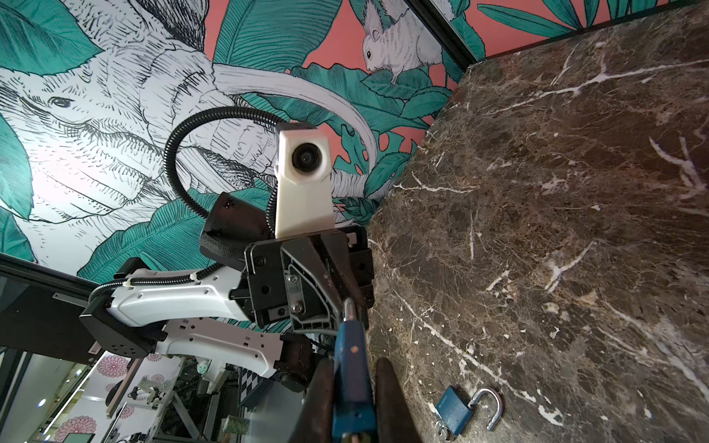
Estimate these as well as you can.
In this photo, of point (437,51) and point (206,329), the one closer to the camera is point (206,329).
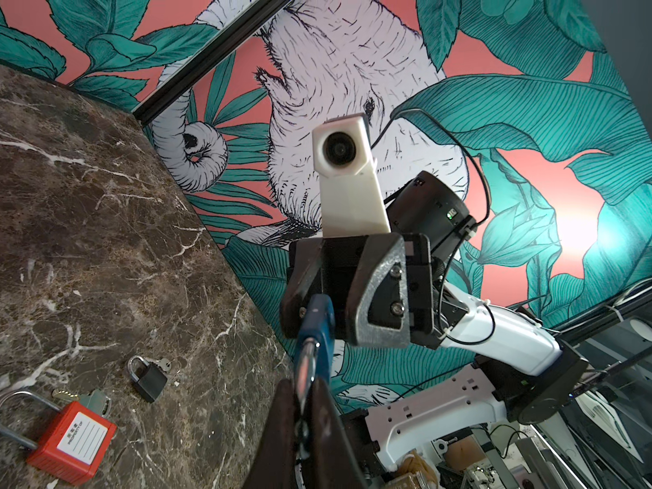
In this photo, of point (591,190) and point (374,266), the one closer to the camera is point (374,266).
